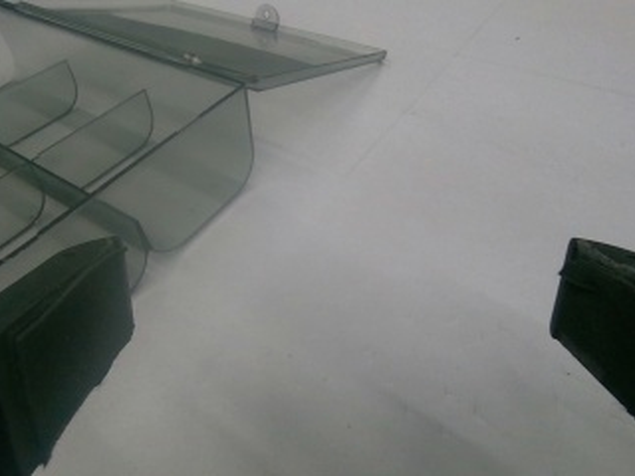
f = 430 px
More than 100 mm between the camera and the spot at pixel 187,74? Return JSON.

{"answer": true}

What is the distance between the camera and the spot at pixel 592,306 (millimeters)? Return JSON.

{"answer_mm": 76}

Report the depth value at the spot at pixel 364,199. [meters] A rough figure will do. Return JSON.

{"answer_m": 0.18}

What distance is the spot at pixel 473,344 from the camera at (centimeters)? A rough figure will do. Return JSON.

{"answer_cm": 14}

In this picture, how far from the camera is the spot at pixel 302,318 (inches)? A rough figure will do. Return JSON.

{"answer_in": 6}

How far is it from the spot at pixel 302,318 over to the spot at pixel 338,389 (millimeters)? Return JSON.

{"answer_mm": 26}

